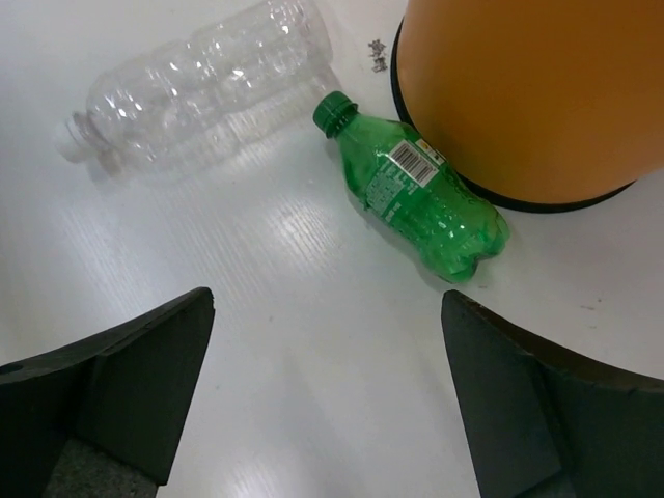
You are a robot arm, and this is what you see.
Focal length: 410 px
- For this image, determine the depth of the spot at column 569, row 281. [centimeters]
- 30.6 cm
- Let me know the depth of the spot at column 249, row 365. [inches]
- 11.8 in
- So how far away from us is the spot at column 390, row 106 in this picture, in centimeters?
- 33.1 cm
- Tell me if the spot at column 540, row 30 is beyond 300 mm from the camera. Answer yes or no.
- no
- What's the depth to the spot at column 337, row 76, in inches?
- 13.2 in
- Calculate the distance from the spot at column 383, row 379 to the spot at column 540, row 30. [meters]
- 0.233 m
